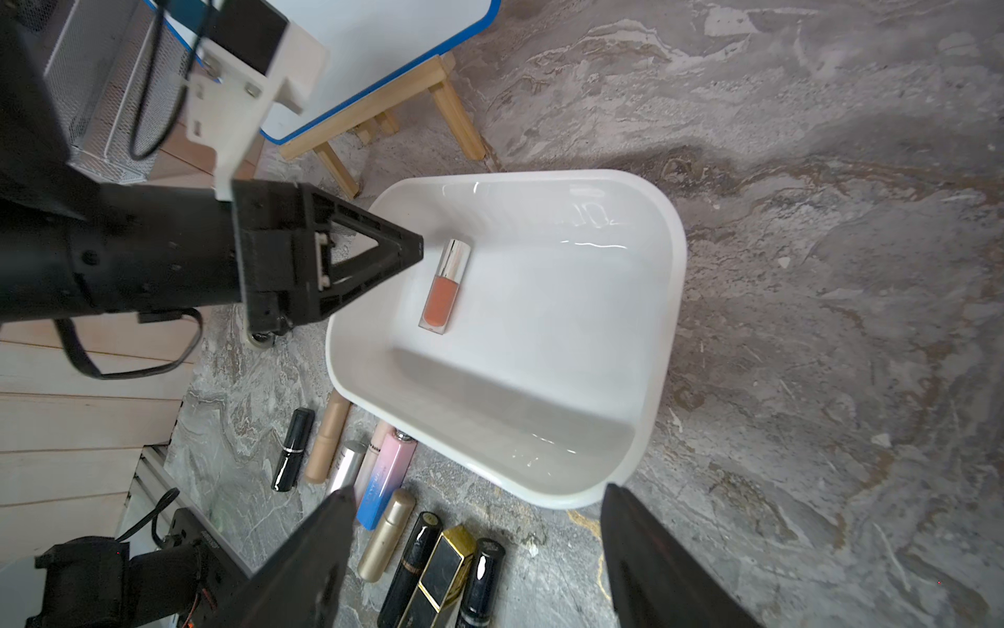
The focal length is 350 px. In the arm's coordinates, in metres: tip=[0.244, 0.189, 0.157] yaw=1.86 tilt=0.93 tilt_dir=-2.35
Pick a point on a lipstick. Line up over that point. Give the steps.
Lipstick: at (291, 456)
Spot straight below the gripper: (581, 480)
Error right in the picture ≈ -0.316 m
Error up in the picture ≈ -0.004 m
Picture right, in the arm's axes = (cos(yaw), sin(yaw)) = (cos(1.86), sin(1.86)) = (-0.285, 0.958)
Picture up, in the arm's axes = (-sin(yaw), cos(yaw)) = (-0.958, -0.285)
Move = error right × picture right + error up × picture up = -0.316 × (-0.285, 0.958) + (-0.004) × (-0.958, -0.285) = (0.094, -0.302) m
Goal = tip + move = (0.244, 0.189) + (0.094, -0.302) = (0.338, -0.113) m
Length of the move = √(0.094² + (-0.302)²) = 0.316 m
Lined up before the move (within 0.02 m)? 0.316 ≥ 0.02, so no
